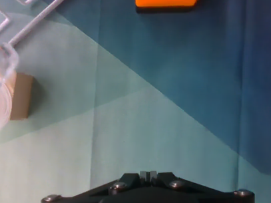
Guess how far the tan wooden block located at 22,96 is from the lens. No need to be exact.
about 39 centimetres

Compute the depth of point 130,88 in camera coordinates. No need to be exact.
about 43 centimetres

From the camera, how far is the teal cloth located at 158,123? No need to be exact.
about 43 centimetres

